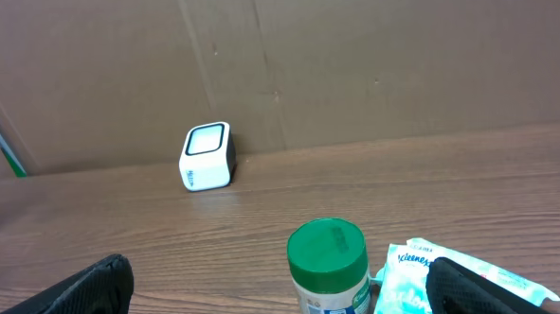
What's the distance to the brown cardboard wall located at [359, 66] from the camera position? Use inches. Roughly 21.7 inches from the viewpoint.
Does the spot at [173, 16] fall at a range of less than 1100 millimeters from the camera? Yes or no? yes
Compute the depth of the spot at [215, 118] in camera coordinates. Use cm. Estimated at 67.5 centimeters.
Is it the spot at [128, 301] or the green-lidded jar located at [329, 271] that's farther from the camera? The green-lidded jar located at [329, 271], by depth.
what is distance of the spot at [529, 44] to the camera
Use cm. It's 47.5 centimeters away.
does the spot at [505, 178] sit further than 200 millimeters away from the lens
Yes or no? yes
